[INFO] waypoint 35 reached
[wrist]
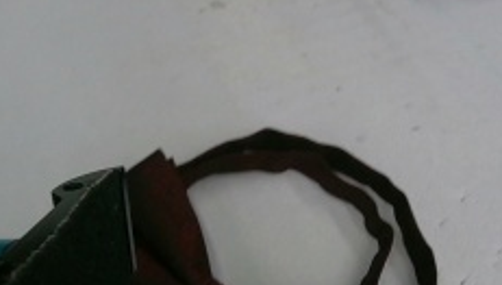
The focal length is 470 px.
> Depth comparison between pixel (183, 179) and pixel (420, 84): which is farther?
pixel (420, 84)
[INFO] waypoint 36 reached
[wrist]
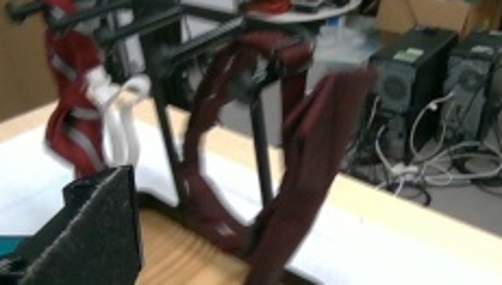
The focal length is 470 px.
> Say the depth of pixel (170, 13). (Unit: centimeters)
24.7
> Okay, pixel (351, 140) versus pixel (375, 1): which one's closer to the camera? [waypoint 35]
pixel (351, 140)
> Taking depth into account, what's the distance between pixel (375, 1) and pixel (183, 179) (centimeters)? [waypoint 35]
17.4
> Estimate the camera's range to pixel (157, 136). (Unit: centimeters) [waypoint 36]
53.6
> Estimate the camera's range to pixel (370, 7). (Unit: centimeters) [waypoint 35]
29.0
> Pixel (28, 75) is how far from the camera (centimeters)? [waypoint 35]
22.5
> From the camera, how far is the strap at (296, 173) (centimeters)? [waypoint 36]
17.8
